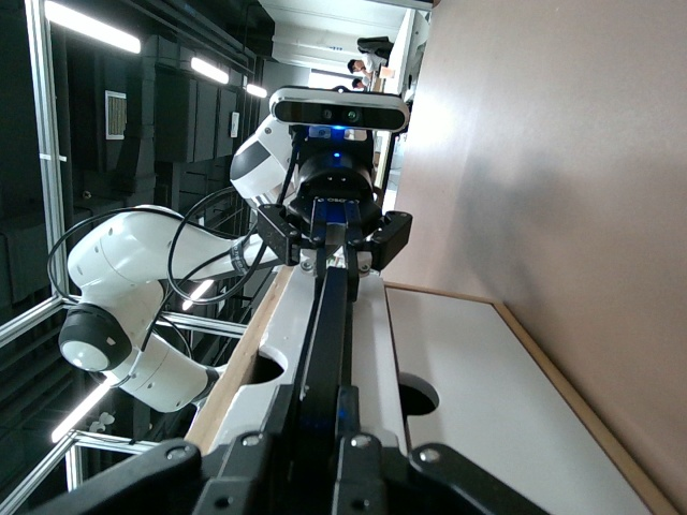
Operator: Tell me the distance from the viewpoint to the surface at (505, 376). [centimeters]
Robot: 24.9
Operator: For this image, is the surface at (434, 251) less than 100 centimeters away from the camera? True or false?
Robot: true
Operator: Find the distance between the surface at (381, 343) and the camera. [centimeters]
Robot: 24.6
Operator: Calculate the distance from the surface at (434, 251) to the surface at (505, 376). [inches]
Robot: 17.8
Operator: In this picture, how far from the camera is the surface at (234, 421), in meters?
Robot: 0.173
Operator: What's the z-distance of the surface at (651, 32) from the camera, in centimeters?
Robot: 23.7
